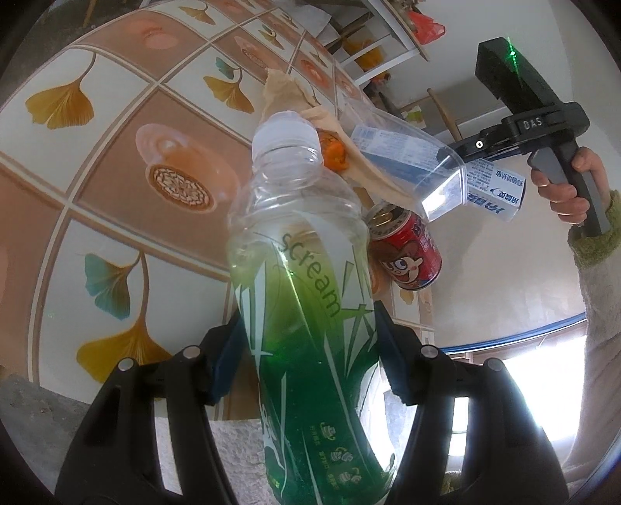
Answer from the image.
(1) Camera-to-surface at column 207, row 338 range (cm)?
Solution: approximately 8.1cm
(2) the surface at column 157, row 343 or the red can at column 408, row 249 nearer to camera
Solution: the surface at column 157, row 343
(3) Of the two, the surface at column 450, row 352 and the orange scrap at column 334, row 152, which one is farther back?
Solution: the surface at column 450, row 352
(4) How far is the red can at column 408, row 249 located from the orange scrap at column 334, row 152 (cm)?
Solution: approximately 11.2cm
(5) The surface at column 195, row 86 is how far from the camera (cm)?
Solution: approximately 12.3cm
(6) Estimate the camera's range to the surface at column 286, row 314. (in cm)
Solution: approximately 8.1cm
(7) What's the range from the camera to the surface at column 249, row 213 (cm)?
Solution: approximately 9.6cm
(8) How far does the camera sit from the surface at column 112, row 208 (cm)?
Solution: approximately 7.5cm
